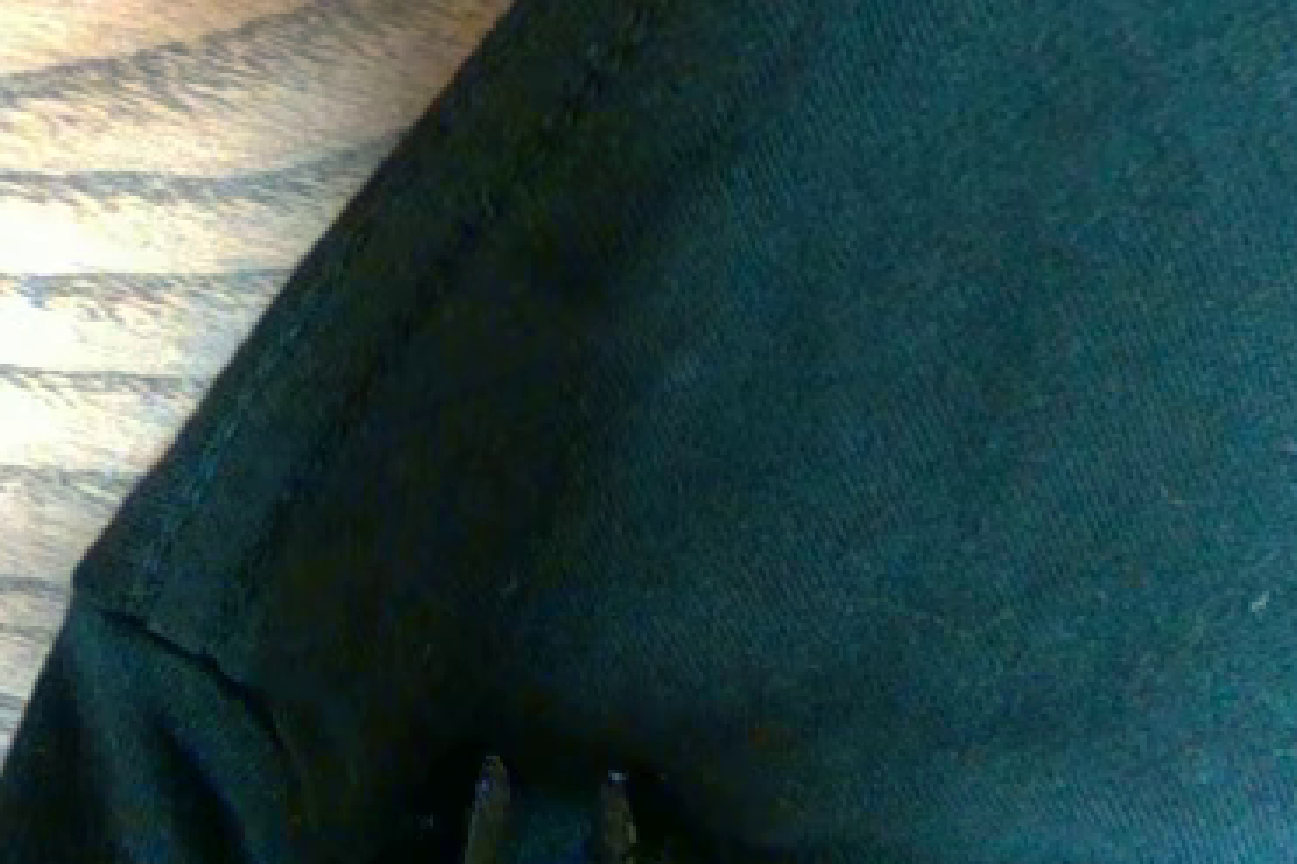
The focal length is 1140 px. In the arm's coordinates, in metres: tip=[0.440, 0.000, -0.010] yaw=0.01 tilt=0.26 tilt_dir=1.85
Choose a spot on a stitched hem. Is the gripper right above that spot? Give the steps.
Stitched hem: pixel (379, 267)
Going straight down, the gripper lands at: (549, 787)
Offset right in the image ≈ -0.014 m
Offset up in the image ≈ 0.045 m
Image right, in the arm's axes = (cos(yaw), sin(yaw)) = (cos(0.01), sin(0.01)) = (1.000, 0.010)
Image up, in the arm's axes = (-sin(yaw), cos(yaw)) = (-0.010, 1.000)
Move = offset right * image right + offset up * image up = -0.014 * (1.000, 0.010) + 0.045 * (-0.010, 1.000) = (-0.014, 0.045) m
Target = tip + move = (0.440, 0.000) + (-0.014, 0.045) = (0.426, 0.045) m
Length of the move = sqrt((-0.014)^2 + 0.045^2) = 0.047 m
Lined up (within 0.02 m)? 0.047 >= 0.02, so no
